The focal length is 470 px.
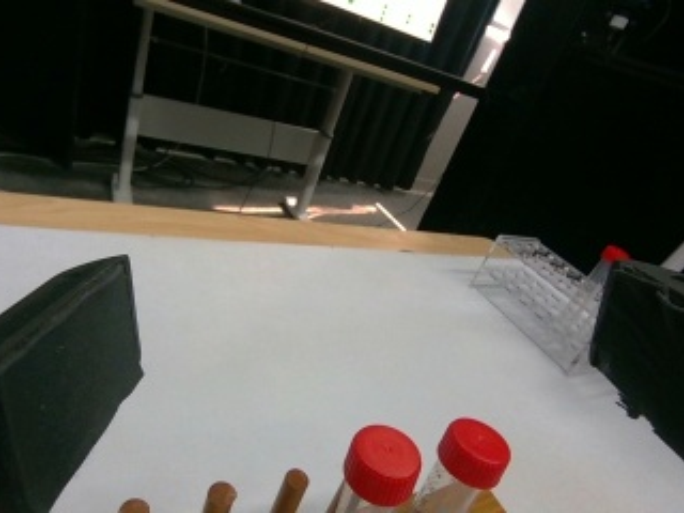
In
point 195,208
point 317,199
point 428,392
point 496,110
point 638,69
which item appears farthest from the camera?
point 317,199

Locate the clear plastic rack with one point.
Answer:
(535, 283)

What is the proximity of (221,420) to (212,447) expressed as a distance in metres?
0.020

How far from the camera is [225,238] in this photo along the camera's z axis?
507 millimetres

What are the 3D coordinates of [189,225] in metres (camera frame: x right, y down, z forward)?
(-0.168, -0.034, 0.503)

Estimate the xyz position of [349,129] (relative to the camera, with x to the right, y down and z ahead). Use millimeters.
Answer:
(37, -678, 2482)

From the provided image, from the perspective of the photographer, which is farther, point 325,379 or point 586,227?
point 586,227

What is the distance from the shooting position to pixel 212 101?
196.8 cm

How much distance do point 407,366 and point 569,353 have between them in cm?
20.2

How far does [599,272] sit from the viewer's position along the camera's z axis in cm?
46.1

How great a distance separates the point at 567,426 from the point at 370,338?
183mm

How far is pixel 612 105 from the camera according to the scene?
4.040 feet

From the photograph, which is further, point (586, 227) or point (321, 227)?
point (586, 227)

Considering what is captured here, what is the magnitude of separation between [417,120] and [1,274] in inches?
99.54

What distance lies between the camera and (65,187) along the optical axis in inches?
64.09

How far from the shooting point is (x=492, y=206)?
1.575 meters

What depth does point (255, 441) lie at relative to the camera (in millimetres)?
277

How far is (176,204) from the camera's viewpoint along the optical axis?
70.40 inches
